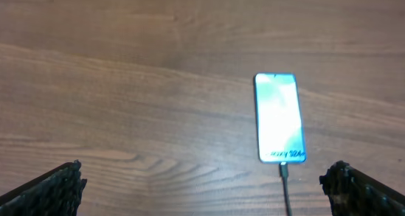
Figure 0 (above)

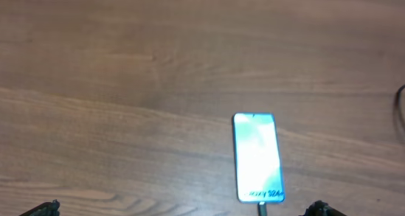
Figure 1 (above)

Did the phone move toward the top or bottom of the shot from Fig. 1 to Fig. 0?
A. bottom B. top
B
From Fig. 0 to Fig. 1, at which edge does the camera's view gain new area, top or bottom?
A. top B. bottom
A
